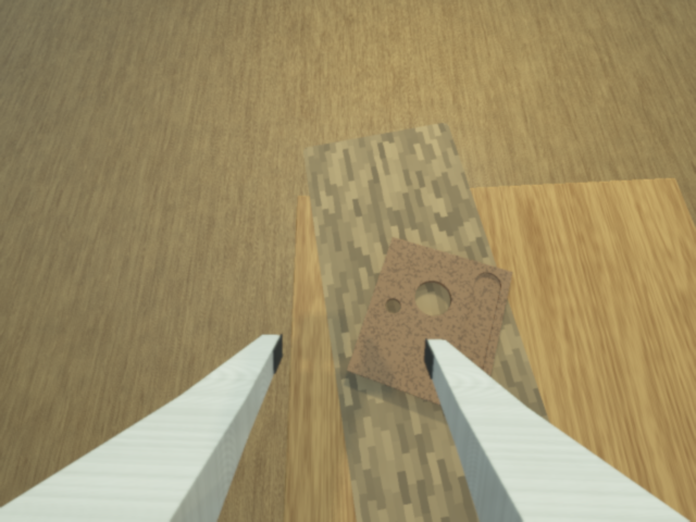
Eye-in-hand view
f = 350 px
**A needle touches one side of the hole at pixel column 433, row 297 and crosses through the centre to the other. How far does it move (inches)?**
1.9

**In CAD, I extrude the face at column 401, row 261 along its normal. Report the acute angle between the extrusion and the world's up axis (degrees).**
0

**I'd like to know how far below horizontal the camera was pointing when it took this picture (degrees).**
69

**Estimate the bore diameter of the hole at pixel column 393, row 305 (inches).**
0.8

